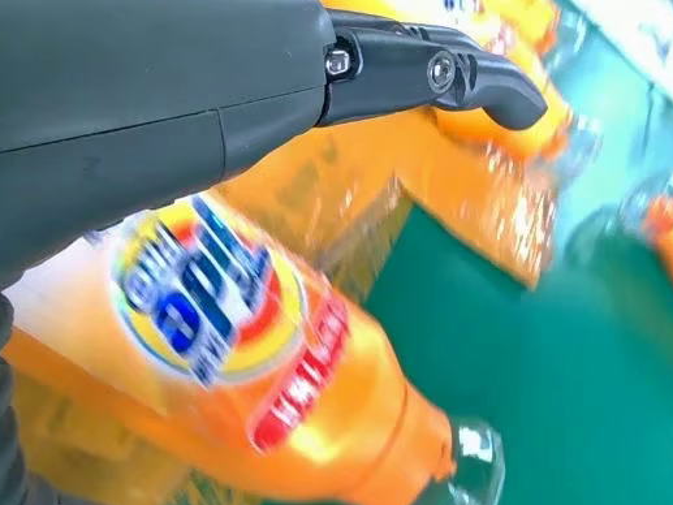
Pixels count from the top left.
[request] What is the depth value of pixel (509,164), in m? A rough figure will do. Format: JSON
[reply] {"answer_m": 0.38}
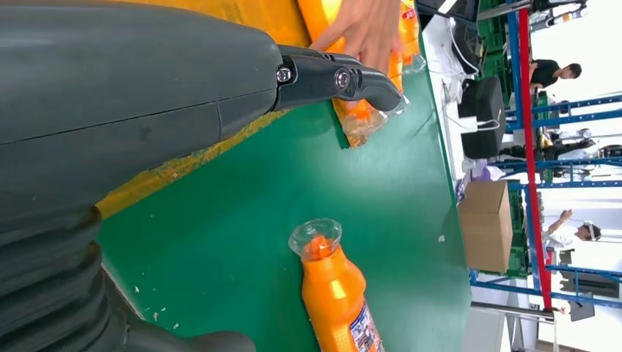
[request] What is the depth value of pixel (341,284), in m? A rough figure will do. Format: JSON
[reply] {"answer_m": 0.36}
